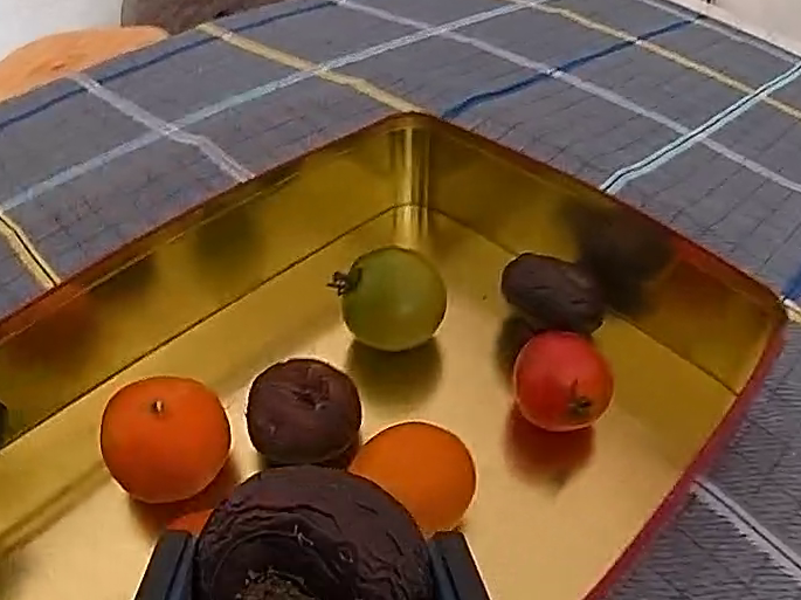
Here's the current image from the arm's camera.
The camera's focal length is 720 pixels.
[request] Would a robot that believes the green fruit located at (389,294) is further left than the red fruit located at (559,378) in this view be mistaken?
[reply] No.
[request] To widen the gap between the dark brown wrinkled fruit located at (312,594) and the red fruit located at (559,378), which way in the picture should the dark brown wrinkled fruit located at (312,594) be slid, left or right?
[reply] Left.
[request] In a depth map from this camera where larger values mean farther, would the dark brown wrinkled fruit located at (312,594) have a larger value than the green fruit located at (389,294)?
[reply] No.
